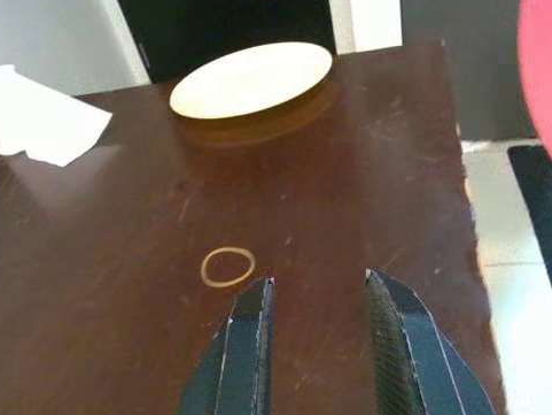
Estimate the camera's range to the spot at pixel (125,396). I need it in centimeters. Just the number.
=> 27.0
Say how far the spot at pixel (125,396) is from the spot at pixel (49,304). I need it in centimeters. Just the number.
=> 12.6
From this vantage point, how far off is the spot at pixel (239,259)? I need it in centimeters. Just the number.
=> 34.3
